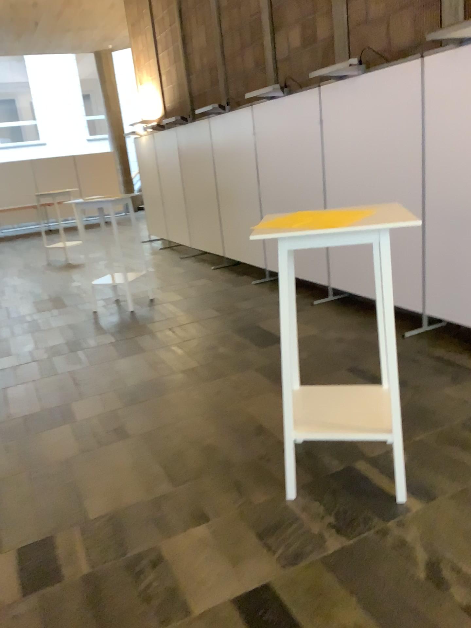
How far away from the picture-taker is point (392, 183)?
156 inches

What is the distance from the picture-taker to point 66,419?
10.7 feet

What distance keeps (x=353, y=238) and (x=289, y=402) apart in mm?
754

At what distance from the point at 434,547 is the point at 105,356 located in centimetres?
301

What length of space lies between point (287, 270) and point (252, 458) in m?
0.96

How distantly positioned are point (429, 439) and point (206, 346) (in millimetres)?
2084

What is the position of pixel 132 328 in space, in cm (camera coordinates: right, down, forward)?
(-97, 15, 487)

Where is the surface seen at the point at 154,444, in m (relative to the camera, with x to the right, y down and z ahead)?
(-0.45, 0.72, 2.86)

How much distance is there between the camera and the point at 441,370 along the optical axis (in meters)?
3.38

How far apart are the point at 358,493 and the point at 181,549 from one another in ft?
2.60

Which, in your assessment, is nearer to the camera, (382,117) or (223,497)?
(223,497)

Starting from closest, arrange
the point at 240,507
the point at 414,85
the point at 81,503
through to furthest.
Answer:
1. the point at 240,507
2. the point at 81,503
3. the point at 414,85

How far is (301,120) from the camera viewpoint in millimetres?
4875

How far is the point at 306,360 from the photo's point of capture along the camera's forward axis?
148 inches

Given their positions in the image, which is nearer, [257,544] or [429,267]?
[257,544]

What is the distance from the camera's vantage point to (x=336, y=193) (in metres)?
4.61

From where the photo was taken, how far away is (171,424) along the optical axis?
306 centimetres

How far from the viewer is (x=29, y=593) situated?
6.38 feet

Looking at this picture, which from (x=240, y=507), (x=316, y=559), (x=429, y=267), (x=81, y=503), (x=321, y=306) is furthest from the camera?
(x=321, y=306)

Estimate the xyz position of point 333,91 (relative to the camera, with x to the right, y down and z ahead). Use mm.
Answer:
(812, -1850, 4383)

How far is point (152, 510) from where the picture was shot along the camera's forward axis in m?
2.32

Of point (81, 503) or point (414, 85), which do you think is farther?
point (414, 85)

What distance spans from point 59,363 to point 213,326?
4.43 feet
